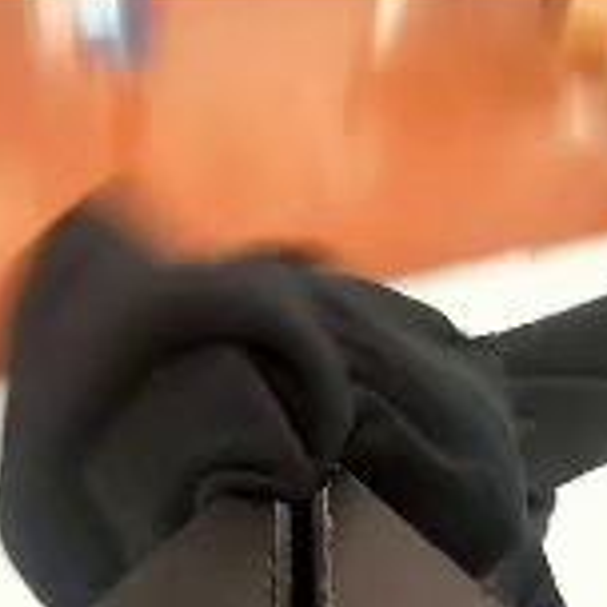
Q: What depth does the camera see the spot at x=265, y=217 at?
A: ~37.9 inches
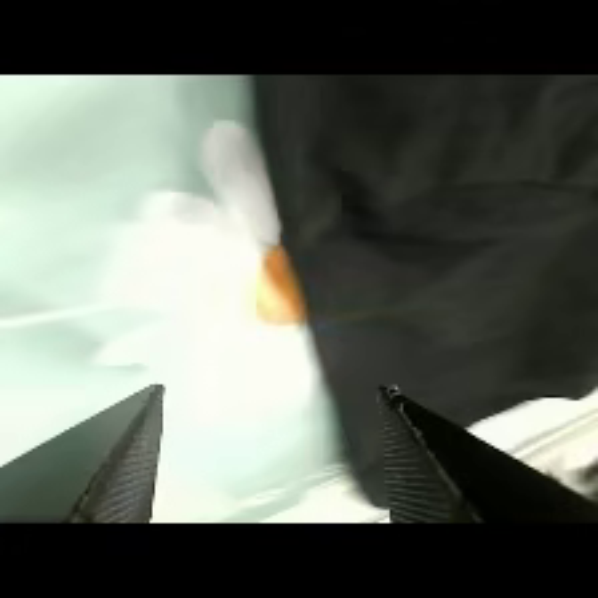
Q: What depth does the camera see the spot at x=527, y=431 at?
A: ~16.1 inches
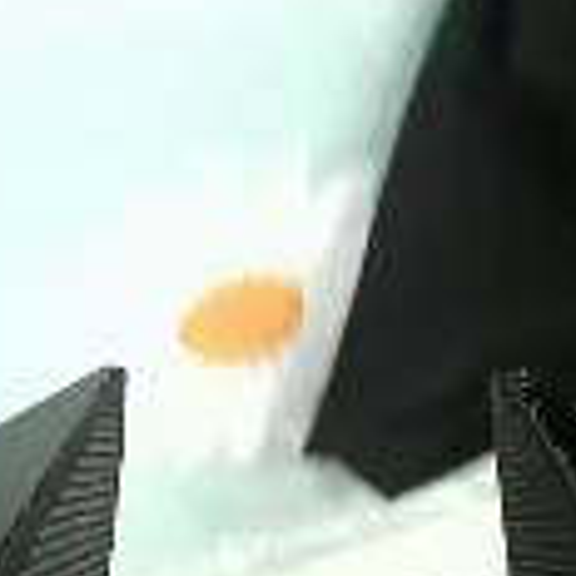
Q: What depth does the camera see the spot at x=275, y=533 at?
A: ~16.4 inches
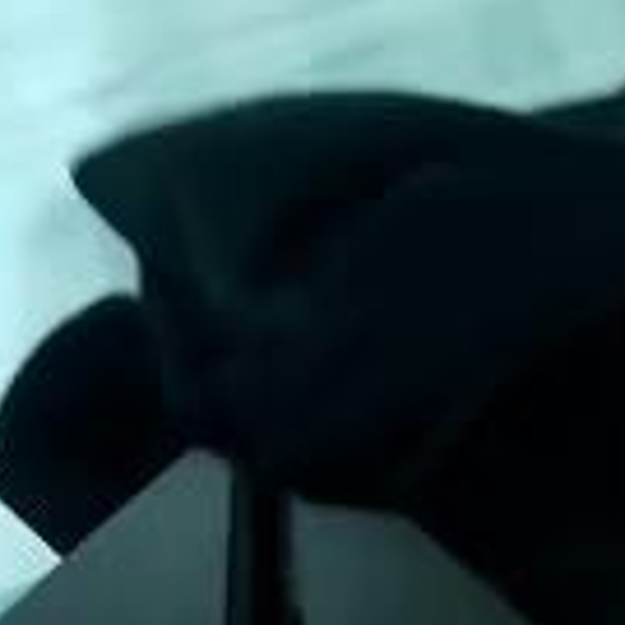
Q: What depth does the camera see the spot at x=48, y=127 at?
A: ~16.6 inches
